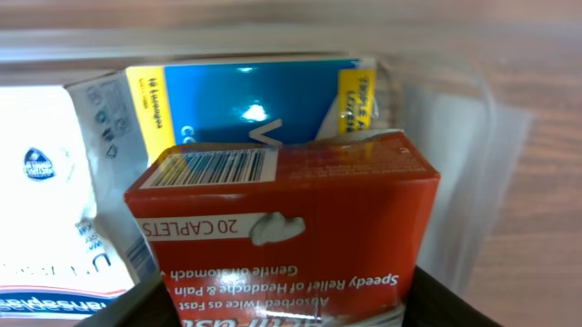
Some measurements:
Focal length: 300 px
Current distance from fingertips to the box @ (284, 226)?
It measures 40 mm.
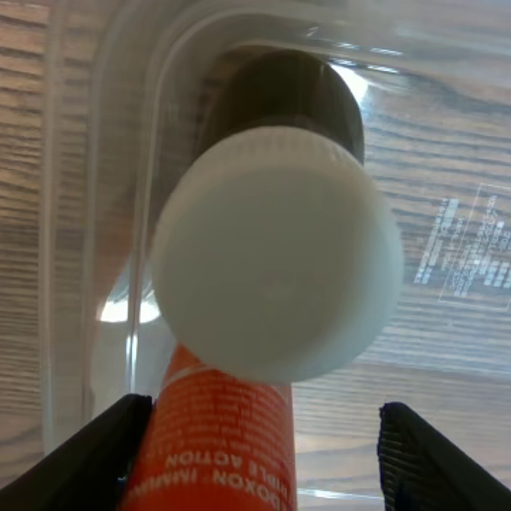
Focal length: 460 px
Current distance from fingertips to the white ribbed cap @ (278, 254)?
It measures 55 mm.
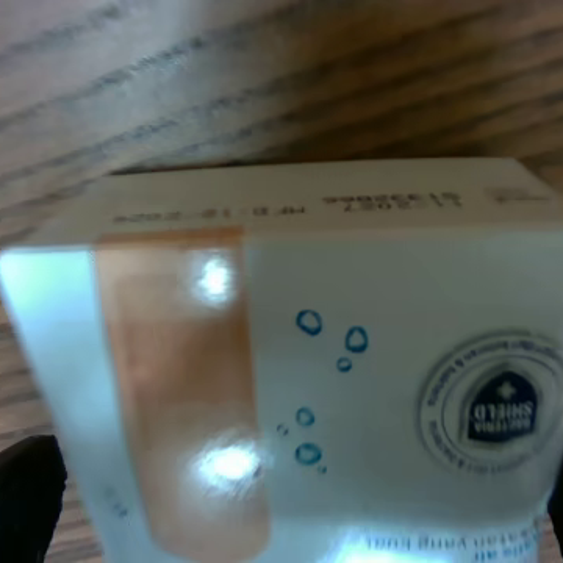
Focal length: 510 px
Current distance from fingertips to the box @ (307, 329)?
It measures 41 mm.
